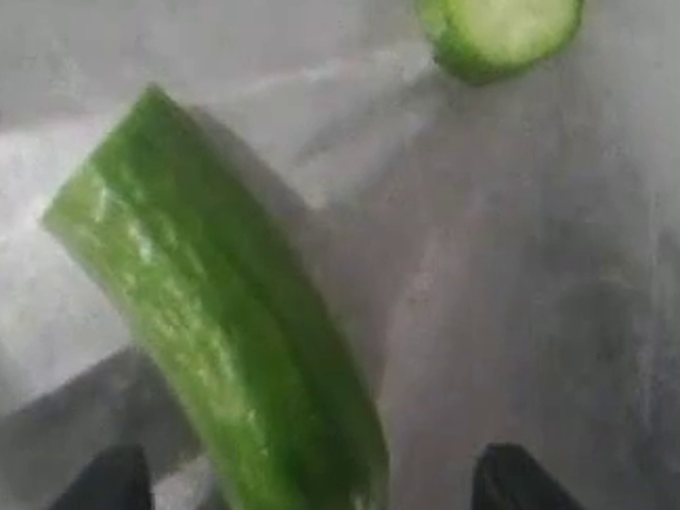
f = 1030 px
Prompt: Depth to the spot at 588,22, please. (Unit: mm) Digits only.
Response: 180

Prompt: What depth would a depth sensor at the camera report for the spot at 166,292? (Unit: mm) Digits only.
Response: 137

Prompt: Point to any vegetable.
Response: 231,345

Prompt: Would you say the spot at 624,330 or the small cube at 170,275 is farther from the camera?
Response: not in frame

